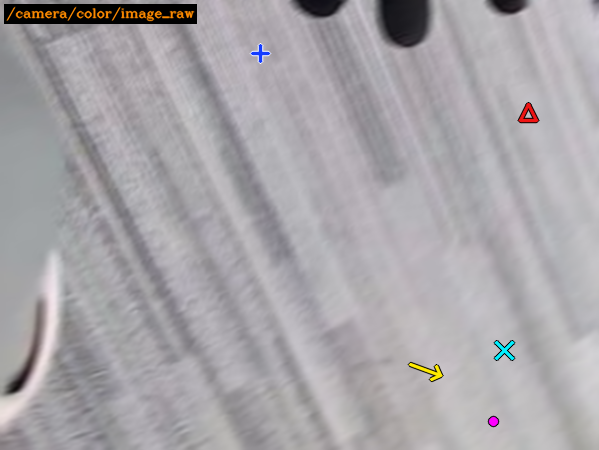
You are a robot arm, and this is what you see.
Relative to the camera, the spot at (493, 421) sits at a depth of 723 millimetres.
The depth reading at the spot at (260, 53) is 626 millimetres.
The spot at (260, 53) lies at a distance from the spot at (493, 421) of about 460 millimetres.
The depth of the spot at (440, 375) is 703 millimetres.
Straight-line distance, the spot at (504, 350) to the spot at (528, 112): 269 millimetres.
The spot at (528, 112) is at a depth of 697 millimetres.
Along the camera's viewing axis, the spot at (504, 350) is 718 millimetres out.
